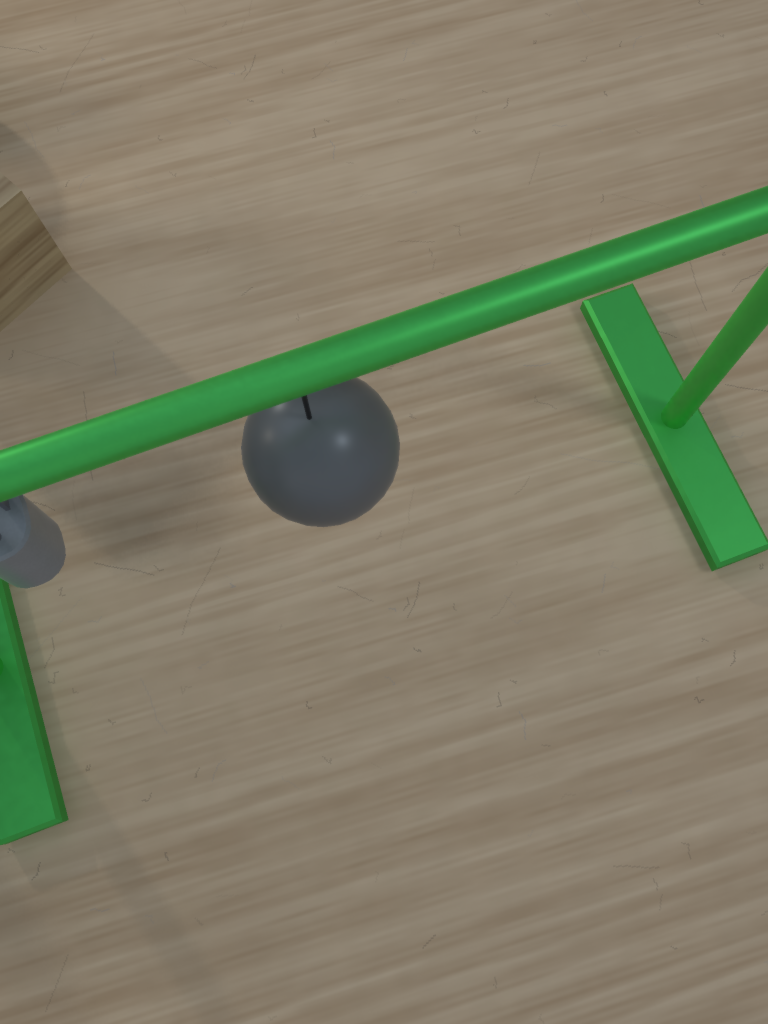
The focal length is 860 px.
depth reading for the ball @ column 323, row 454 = 28.3 centimeters.
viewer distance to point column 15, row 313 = 48.2 centimeters.
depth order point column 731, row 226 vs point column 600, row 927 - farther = Point column 600, row 927.
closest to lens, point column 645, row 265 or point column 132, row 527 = Point column 645, row 265.
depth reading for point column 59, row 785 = 41.0 centimeters.
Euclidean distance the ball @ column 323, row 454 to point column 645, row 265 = 11.5 centimeters.
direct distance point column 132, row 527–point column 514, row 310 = 26.7 centimeters.
